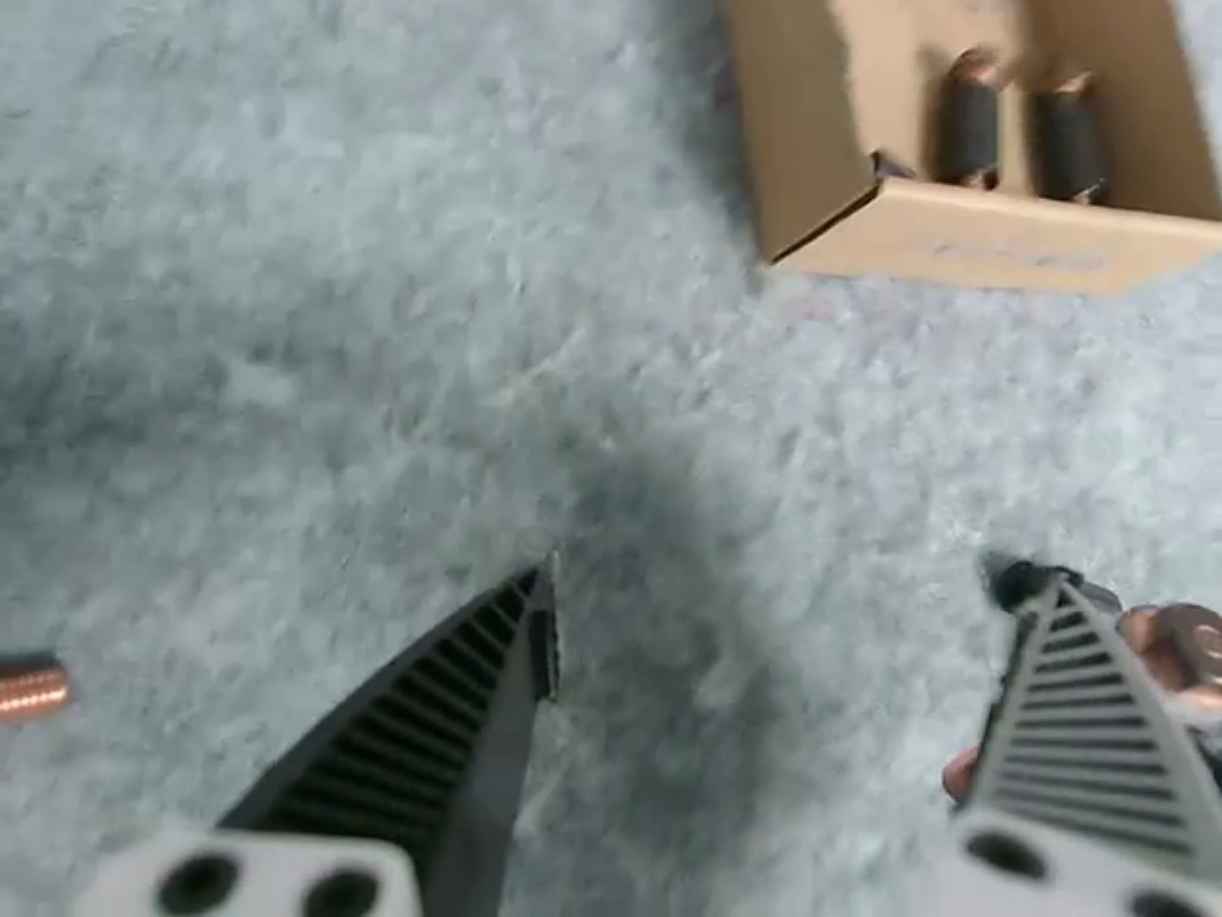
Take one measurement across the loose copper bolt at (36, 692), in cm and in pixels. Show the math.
Actual size ~ 1.3 cm
Opposite edges: (36, 652), (36, 717)
Size in the image = 717 - 652 = 65 px
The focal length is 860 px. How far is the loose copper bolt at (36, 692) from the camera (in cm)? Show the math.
Depth = focal length * actual size / size in the image = 860 * 1.3 / 65 = 17.2 cm
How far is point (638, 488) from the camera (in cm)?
22.7
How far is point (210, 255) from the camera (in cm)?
19.5
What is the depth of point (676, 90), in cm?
26.3
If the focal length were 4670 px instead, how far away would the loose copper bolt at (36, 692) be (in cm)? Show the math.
Depth = focal length * actual size / size in the image = 4670 * 1.3 / 65 = 93.4 cm
